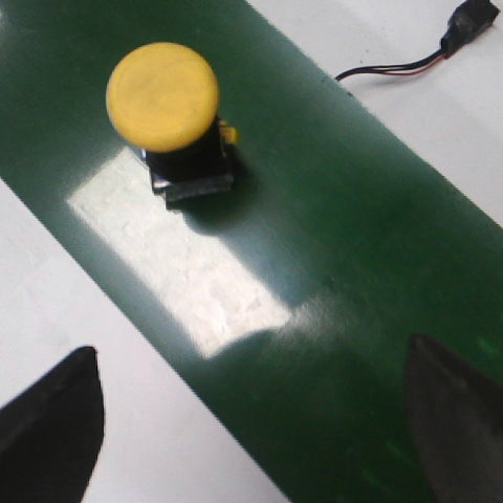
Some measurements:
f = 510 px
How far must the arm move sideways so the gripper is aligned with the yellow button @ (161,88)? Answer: It comes to 30 mm to the left.
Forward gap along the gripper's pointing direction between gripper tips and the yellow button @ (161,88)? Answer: About 67 mm along the axis.
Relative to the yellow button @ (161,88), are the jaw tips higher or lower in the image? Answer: In the image, the jaw tips appear lower than the yellow button @ (161,88).
